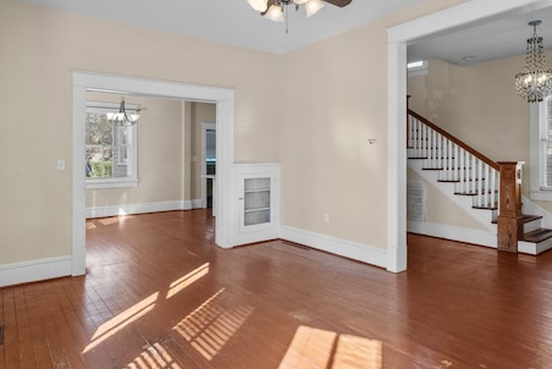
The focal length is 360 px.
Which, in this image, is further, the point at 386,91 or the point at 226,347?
the point at 386,91

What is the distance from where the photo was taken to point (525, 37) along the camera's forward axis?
4.98m

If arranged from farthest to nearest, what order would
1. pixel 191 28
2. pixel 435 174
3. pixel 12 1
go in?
pixel 435 174 → pixel 191 28 → pixel 12 1

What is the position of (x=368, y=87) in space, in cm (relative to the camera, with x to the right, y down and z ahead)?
(114, -120, 443)

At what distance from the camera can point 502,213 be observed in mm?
5290

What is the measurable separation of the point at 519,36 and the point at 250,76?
150 inches

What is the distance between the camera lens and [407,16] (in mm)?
3883

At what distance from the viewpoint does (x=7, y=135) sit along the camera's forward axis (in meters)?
3.66

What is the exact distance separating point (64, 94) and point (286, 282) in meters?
3.17

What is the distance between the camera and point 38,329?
2.88 m

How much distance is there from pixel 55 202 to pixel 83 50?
67.8 inches

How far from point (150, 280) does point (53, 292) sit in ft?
2.97

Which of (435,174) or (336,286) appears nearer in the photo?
(336,286)

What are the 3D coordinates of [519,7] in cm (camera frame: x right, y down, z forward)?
(212, -154, 308)

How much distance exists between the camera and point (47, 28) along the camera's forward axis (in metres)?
3.79

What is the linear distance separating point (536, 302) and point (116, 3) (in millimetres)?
5024

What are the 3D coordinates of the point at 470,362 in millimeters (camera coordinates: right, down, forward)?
(1248, 1130, 2452)

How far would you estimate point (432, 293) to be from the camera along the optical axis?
11.9 feet

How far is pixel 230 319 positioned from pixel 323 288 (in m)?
1.09

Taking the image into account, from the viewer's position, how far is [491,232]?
218 inches

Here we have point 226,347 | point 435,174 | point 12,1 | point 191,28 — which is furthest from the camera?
point 435,174

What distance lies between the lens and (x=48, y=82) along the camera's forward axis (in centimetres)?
383

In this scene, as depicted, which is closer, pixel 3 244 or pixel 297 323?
pixel 297 323
